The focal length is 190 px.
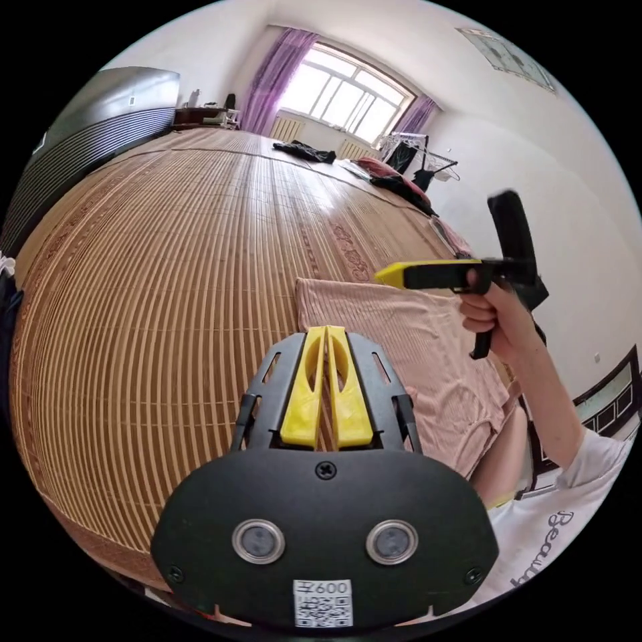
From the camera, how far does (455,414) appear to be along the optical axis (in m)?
0.321

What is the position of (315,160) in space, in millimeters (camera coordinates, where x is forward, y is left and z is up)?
(1008, 62, 1149)

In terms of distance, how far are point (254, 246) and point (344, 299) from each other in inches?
8.21

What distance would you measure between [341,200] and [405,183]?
1080 mm

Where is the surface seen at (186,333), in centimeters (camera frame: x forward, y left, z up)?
(21.1, 18.2, -0.8)

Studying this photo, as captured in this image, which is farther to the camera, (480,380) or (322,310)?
(480,380)

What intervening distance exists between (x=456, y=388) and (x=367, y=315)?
27.9 centimetres

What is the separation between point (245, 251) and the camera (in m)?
0.329

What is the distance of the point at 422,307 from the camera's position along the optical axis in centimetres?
47.4

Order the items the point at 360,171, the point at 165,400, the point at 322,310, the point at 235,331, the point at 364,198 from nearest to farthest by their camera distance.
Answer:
the point at 165,400 < the point at 235,331 < the point at 322,310 < the point at 364,198 < the point at 360,171

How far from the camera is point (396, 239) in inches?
27.45

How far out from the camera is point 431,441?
265mm

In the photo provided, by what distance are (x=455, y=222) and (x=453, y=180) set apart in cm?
99.5

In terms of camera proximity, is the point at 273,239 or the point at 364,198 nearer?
the point at 273,239

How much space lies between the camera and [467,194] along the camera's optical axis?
2.501 m

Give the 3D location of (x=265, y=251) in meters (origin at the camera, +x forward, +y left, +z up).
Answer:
(0.353, 0.117, 0.152)

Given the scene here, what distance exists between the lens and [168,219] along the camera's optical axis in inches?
11.20

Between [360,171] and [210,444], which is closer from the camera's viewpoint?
[210,444]

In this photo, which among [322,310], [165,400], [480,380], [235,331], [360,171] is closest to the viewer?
[165,400]

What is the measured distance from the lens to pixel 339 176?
949 millimetres

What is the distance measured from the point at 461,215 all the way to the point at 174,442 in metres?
4.499

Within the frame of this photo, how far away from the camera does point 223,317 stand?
246 millimetres

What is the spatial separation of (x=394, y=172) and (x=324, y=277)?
170.4cm
